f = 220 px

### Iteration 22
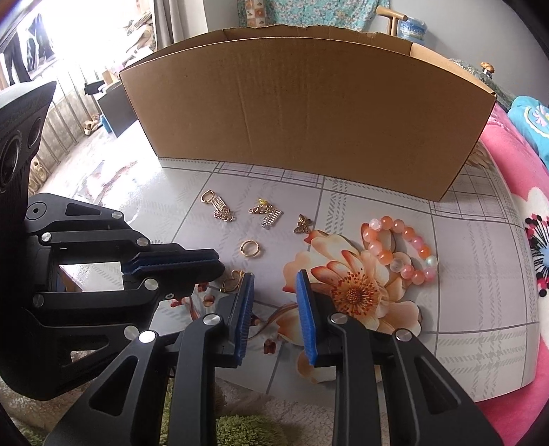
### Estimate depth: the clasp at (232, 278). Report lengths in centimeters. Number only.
13.3

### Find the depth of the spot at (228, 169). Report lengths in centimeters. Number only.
19.0

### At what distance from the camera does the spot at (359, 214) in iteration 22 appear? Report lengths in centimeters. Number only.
15.3


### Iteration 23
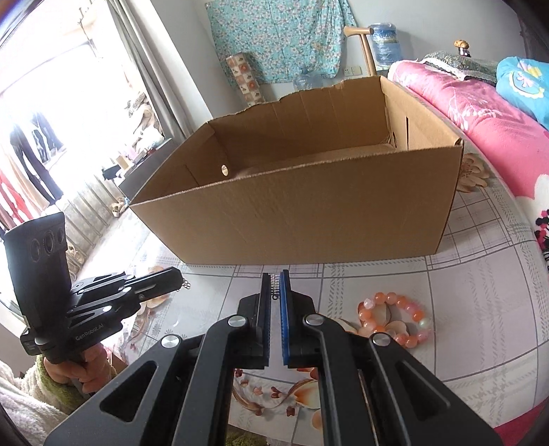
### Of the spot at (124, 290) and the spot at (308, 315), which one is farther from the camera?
spot at (124, 290)

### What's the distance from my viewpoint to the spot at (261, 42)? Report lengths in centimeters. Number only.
148.8

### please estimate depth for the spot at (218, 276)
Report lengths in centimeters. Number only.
23.9

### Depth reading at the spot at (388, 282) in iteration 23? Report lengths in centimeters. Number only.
16.2

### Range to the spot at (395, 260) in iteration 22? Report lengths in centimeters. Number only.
12.3

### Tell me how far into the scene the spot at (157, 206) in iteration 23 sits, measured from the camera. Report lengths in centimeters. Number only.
18.1

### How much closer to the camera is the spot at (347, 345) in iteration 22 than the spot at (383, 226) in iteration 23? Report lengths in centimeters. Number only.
8.2

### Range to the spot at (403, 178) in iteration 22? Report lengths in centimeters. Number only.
14.7

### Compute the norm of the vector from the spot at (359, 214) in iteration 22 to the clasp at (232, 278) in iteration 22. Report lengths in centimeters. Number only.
10.1

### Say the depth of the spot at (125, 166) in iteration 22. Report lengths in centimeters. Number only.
21.4

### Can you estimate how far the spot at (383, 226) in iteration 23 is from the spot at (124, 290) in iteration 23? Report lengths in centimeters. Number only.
20.5

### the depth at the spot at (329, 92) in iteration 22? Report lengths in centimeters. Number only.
11.1

